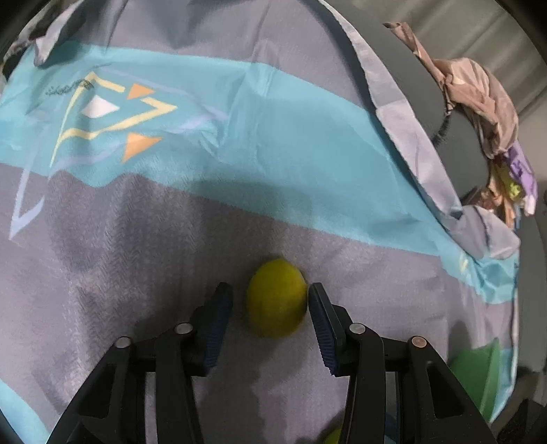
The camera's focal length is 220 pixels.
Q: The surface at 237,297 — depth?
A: approximately 119 millimetres
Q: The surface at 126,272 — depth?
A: approximately 82 millimetres
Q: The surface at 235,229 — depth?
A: approximately 121 millimetres
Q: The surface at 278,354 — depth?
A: approximately 117 millimetres
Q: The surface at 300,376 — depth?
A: approximately 114 millimetres
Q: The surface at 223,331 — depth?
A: approximately 90 millimetres
